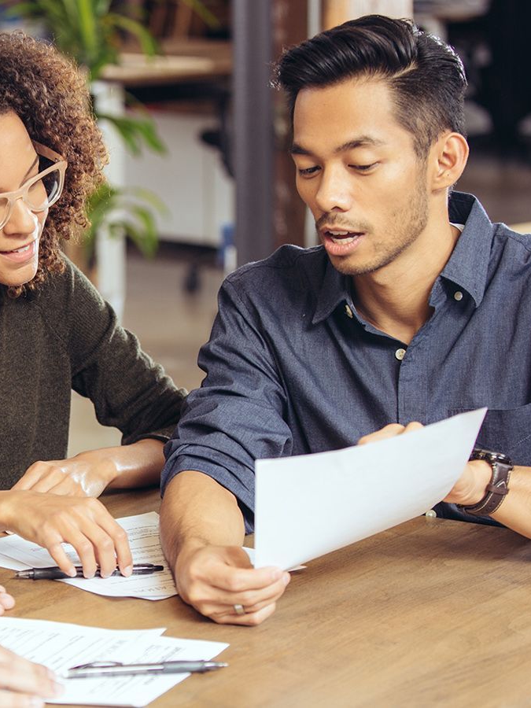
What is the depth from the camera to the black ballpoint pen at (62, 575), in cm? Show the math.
Edge pixels: (15, 574), (164, 569)
Physical span parallel to the image plane ≈ 14.3 cm
Span in pixels = √((164 - 15)² + (574 - 569)²) = 149 px
Focal length ≈ 2810 px
Distance from the camera = focal length × physical span / span in pixels = 2810 × 14.3 / 149 = 269.7 cm
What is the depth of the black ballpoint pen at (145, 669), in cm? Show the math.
Edge pixels: (66, 672), (226, 665)
Physical span parallel to the image plane ≈ 14.2 cm
Span in pixels = √((226 - 66)² + (672 - 665)²) = 160 px
Distance from the camera = focal length × physical span / span in pixels = 2810 × 14.2 / 160 = 249.4 cm
